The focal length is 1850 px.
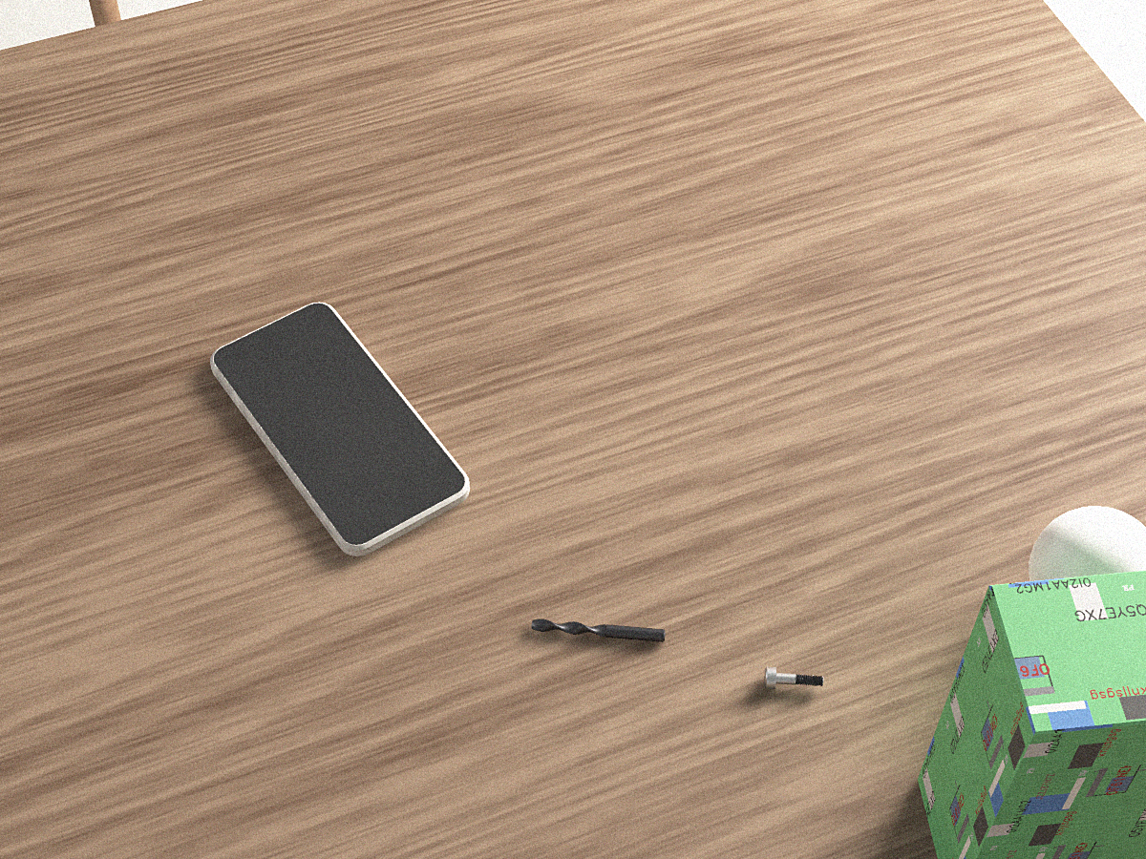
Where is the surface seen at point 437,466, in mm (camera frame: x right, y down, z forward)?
(-64, 17, 873)

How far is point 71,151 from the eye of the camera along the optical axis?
1005 mm

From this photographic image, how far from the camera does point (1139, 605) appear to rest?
0.66 m

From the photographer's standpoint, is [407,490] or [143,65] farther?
[143,65]

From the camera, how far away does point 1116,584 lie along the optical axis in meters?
0.66

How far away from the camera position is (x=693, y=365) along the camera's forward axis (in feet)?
3.03

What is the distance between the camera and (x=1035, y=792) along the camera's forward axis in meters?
0.67

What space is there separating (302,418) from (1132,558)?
38.6 cm

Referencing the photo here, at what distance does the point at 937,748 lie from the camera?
0.75m

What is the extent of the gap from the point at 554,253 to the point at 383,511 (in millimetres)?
186

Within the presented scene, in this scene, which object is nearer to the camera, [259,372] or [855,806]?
[855,806]

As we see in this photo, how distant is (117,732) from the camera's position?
797mm

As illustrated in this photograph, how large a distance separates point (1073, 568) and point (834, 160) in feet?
1.00

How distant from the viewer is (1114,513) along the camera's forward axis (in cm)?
80.8

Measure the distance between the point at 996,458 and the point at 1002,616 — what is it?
0.25 metres

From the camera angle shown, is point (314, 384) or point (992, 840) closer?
point (992, 840)

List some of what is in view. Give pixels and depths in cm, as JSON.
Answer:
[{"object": "phone", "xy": [339, 429], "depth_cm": 88.5}]

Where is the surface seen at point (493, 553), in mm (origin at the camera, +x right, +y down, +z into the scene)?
(-37, 57, 854)
